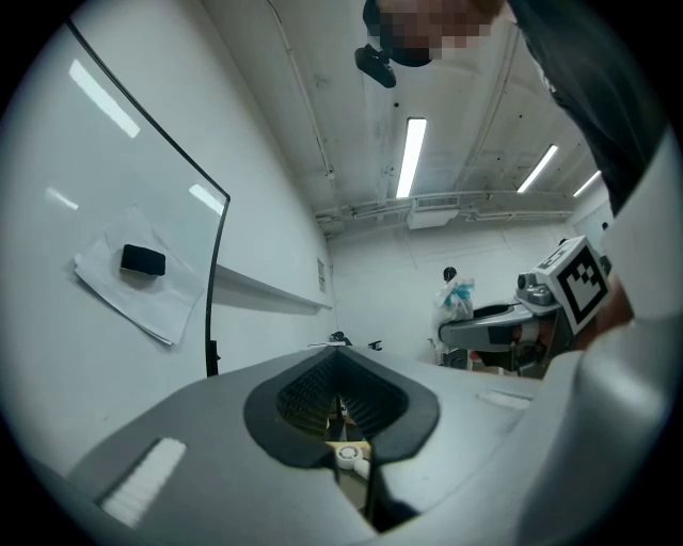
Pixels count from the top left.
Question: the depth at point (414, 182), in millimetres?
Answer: Roughly 2823 mm.

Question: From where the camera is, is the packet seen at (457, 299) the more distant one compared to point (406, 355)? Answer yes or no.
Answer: no

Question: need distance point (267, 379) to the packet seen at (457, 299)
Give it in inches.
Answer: 7.9 in

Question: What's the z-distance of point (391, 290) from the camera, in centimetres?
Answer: 332.5 cm, roughly.

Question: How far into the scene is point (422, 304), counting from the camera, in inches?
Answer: Point (422, 304) sits about 122.7 in away.

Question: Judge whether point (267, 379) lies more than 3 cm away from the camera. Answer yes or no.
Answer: yes

